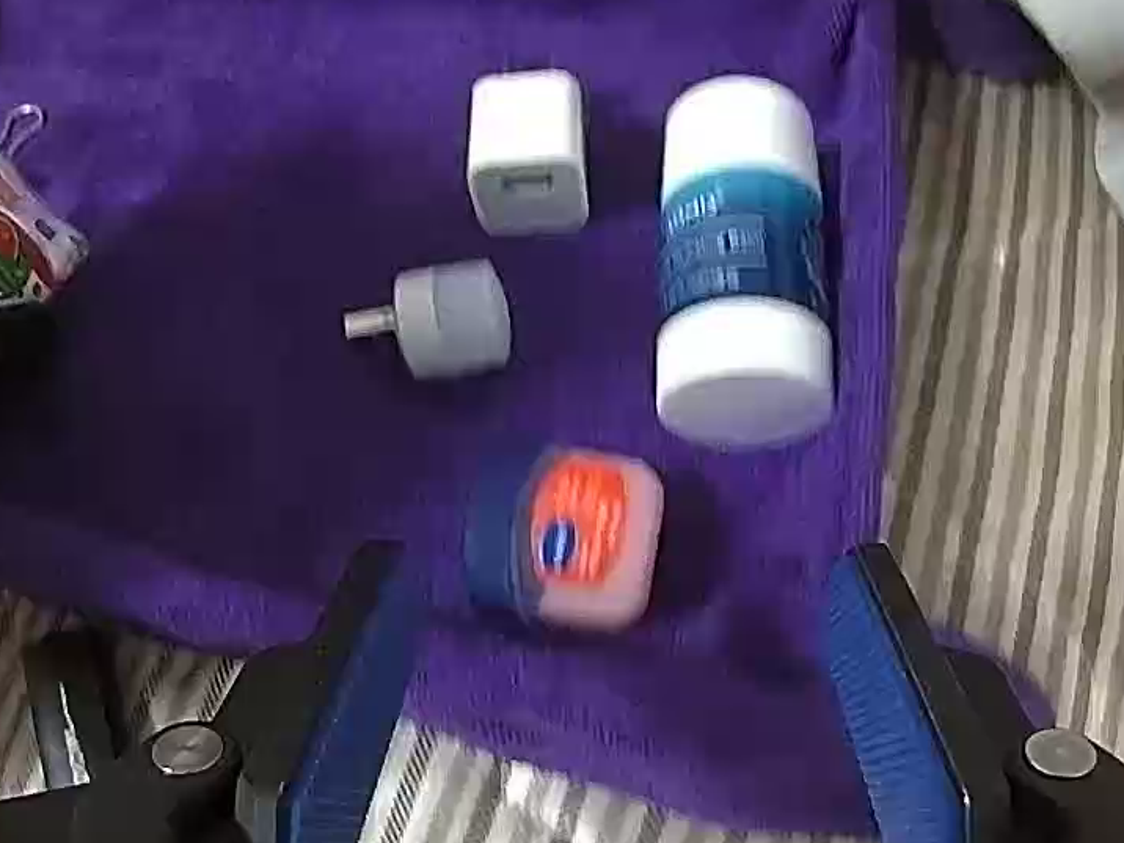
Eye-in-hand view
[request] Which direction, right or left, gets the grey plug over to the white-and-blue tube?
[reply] right
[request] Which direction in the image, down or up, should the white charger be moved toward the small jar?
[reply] down
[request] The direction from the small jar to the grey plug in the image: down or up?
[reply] up
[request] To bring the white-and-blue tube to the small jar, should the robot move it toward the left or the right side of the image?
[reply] left
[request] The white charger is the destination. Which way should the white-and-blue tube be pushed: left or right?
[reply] left
